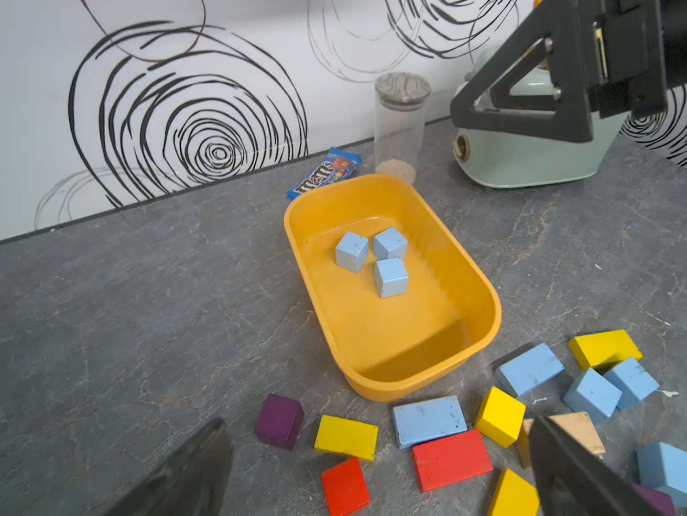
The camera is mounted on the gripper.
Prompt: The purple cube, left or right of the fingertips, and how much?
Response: 8.1 cm left

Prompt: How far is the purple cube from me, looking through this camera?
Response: 26.2 cm

